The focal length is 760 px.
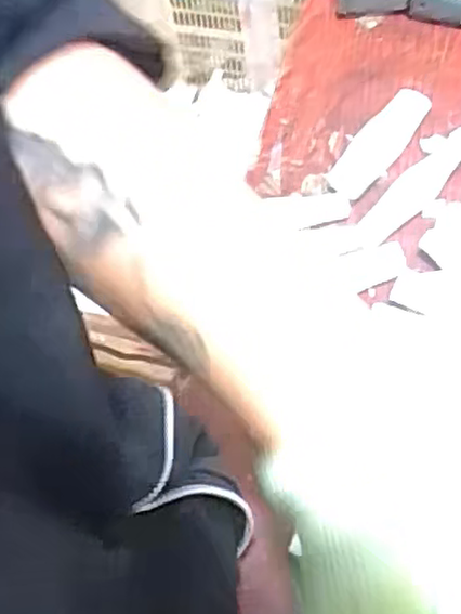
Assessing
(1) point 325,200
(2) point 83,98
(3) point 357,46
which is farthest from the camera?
(3) point 357,46

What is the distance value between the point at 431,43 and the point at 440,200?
0.437 feet

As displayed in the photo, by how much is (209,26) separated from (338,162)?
103.4cm

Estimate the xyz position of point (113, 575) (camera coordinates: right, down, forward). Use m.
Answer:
(-0.037, 0.085, 0.255)

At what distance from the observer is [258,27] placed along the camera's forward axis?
1391mm

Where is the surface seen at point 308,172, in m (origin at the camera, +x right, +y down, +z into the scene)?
(0.052, -0.090, 0.500)

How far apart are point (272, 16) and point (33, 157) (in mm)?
1234

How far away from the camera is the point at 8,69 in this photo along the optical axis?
0.230m

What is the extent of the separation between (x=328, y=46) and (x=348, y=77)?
3.3cm

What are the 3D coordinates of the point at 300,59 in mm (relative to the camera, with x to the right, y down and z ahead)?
(50, -178, 534)

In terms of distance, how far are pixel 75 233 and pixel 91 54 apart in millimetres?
64

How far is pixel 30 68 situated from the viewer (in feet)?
0.780

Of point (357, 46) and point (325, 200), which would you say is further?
point (357, 46)

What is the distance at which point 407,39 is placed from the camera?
53.1 centimetres

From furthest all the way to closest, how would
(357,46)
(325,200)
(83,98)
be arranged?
(357,46) → (325,200) → (83,98)

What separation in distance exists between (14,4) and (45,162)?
4.9 centimetres

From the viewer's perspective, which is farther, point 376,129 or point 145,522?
point 376,129

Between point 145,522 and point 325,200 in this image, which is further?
point 325,200

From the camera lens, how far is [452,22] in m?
0.526

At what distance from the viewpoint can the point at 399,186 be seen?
1.564ft

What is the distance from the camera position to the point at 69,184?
0.229 metres

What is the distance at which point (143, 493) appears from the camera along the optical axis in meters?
0.278

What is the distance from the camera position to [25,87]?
238 millimetres
